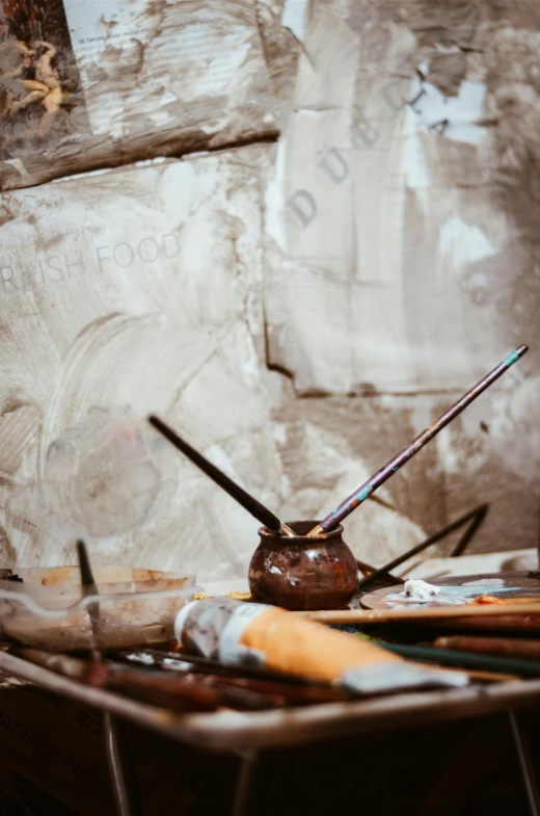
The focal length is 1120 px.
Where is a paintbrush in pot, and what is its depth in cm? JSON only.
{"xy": [413, 447], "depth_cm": 75.7}
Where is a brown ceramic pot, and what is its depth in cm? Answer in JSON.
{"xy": [303, 570], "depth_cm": 71.5}
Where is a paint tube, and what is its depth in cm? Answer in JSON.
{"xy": [297, 648], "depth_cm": 57.8}
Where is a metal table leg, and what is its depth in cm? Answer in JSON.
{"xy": [118, 769], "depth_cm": 69.9}
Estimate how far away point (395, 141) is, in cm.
103.4
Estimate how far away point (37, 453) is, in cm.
91.6
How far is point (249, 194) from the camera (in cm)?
98.0
